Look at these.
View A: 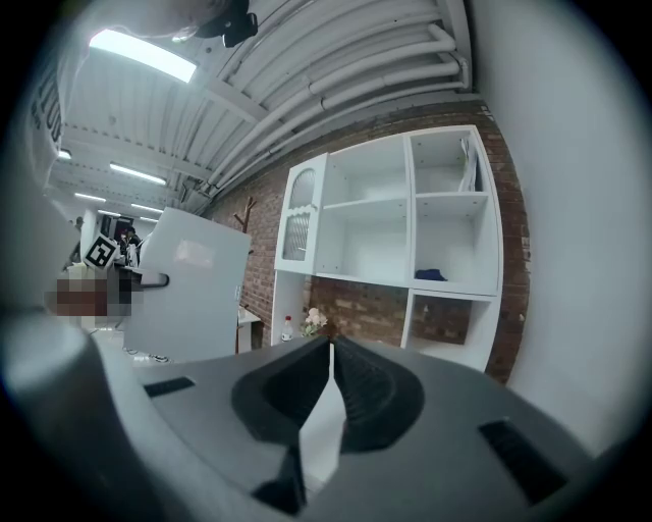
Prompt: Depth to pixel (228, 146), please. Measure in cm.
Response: 177.7 centimeters.

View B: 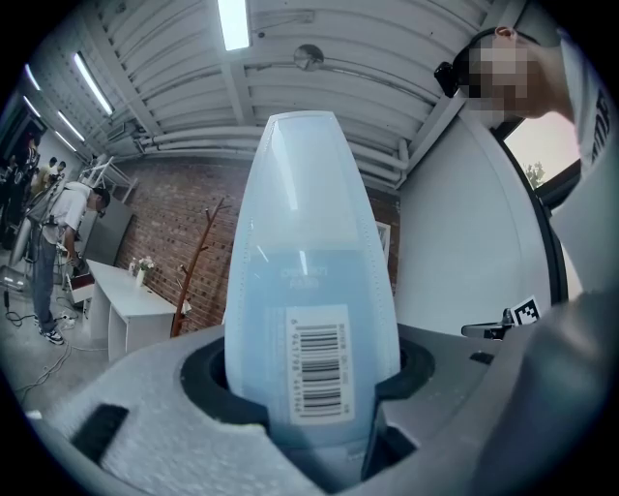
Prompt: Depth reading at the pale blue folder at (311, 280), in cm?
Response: 7.2 centimeters.

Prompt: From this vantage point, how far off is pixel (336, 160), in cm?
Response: 10.4 centimeters.

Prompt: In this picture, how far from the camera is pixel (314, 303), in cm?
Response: 6.7 centimeters.

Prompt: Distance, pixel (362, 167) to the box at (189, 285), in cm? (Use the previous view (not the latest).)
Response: 91.7 centimeters.

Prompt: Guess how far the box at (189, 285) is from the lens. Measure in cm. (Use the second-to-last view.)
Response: 25.5 centimeters.

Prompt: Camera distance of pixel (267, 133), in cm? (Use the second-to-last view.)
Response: 145.7 centimeters.

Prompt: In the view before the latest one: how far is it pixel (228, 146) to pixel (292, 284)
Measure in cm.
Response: 243.2 centimeters.

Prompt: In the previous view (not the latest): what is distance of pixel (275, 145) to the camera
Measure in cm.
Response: 140.0 centimeters.

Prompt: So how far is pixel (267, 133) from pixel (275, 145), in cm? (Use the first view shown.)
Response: 31.3 centimeters.

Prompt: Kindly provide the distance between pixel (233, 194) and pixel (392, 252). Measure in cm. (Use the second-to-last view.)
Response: 282.9 centimeters.

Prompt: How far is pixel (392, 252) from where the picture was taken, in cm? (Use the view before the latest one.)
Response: 73.7 centimeters.

